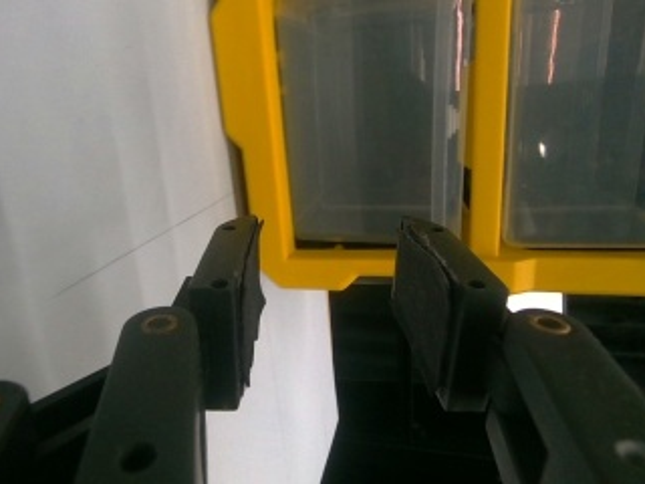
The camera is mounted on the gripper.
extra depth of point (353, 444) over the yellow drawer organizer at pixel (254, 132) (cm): 100.5
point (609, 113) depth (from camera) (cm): 17.7
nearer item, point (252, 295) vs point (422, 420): point (252, 295)
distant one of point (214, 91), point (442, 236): point (214, 91)
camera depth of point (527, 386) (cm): 6.4
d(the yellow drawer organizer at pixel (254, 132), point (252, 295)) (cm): 12.0
